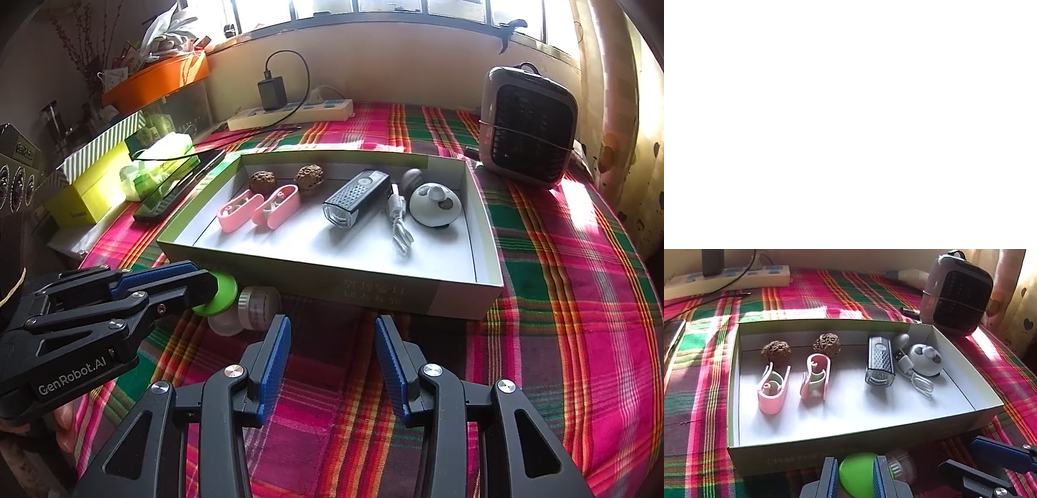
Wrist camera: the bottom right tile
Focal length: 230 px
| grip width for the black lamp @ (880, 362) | 2.5 centimetres |
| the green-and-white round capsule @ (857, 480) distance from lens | 12.4 centimetres |
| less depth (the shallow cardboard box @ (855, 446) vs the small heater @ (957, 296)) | The shallow cardboard box |
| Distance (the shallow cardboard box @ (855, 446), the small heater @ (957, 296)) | 29.9 centimetres |
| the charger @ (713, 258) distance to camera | 28.9 centimetres |
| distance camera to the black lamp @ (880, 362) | 21.2 centimetres |
